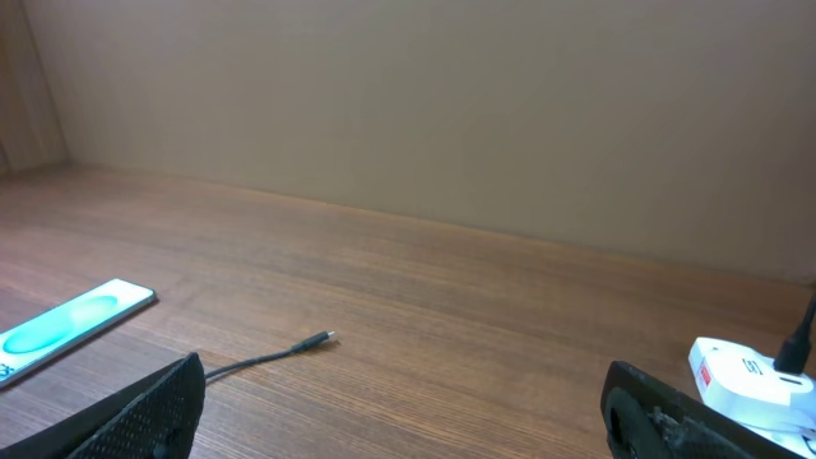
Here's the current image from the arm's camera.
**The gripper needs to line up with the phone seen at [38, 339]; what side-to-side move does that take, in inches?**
Left by 12.9 in.

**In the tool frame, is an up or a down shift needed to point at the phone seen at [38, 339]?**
Down.

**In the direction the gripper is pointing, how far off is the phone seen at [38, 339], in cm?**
~21.6 cm.

